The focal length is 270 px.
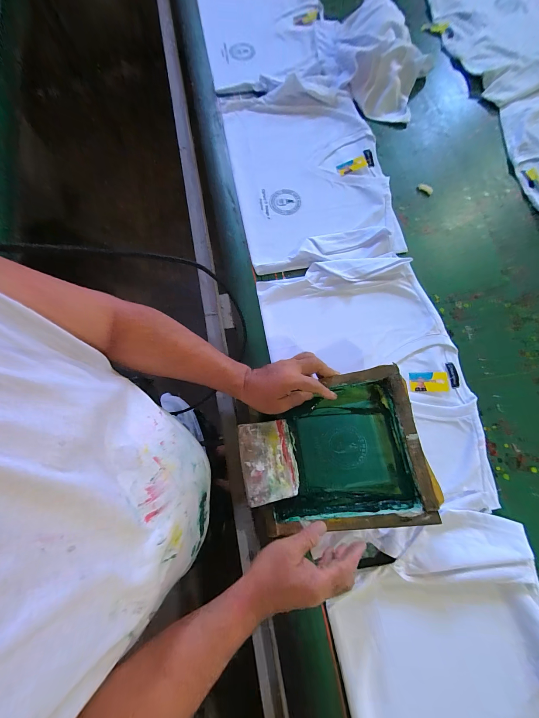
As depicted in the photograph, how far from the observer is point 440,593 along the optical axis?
441mm

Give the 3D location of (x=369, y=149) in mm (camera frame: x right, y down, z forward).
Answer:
(247, -518, 665)

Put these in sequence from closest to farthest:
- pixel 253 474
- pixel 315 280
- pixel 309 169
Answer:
pixel 253 474, pixel 315 280, pixel 309 169

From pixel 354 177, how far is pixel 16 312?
0.72 metres

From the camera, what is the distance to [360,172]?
0.65 metres

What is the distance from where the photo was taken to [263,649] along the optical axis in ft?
1.64

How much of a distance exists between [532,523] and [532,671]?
0.678 ft

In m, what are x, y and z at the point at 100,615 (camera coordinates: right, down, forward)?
(-0.144, 0.218, 0.229)

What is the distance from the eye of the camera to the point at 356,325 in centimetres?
56.1

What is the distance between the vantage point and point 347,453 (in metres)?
0.47

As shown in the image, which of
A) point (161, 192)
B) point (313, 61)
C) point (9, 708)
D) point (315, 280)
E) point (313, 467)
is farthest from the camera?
point (161, 192)

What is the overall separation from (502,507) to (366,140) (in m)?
0.85

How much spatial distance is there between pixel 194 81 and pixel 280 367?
84.3cm

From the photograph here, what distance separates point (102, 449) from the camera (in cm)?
27.1

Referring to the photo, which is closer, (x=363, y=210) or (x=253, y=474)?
(x=253, y=474)

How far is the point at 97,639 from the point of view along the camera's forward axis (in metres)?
0.22

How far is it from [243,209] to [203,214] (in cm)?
9.5

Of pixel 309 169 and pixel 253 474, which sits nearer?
pixel 253 474

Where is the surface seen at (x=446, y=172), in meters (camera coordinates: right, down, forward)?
(0.435, -0.460, 0.661)

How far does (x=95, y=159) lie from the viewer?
120.9 cm

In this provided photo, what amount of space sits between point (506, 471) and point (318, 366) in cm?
40.7

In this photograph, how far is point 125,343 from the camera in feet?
1.25

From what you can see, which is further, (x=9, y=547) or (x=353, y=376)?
(x=353, y=376)
